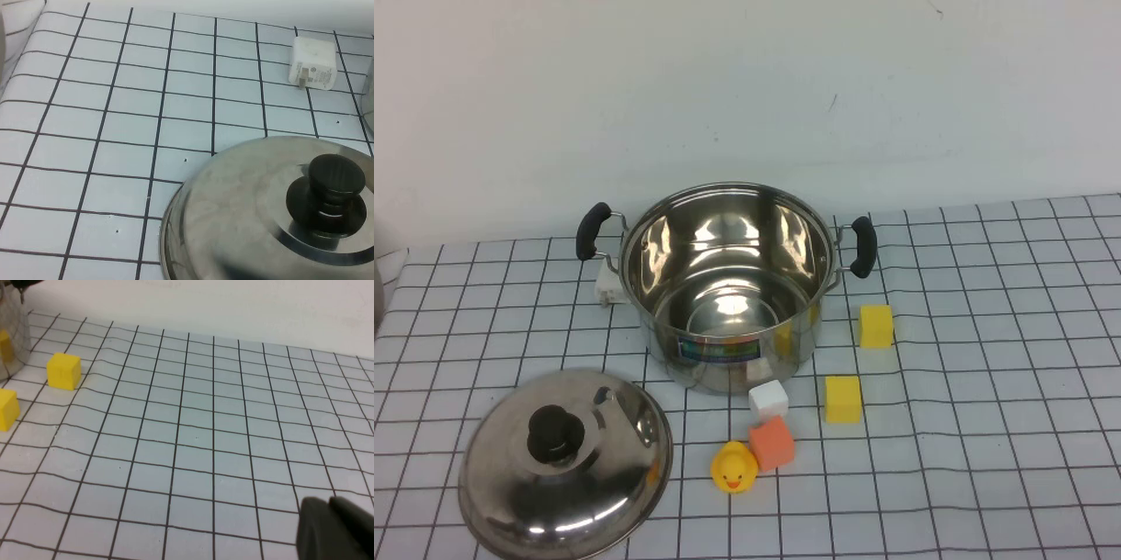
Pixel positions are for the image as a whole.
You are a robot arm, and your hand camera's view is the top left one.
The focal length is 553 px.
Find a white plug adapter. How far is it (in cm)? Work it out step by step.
Location: (314, 63)
Edges: (290, 60), (336, 67)
Apparent size = sqrt((336 - 290)**2 + (67 - 60)**2) = 47 px
Real size ~ 4.9 cm
Distance from the camera = focal length * real size / apparent size = 553 * 4.9 / 47 = 57.7 cm
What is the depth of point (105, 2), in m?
0.679
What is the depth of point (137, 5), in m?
0.683
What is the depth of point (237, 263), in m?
0.333
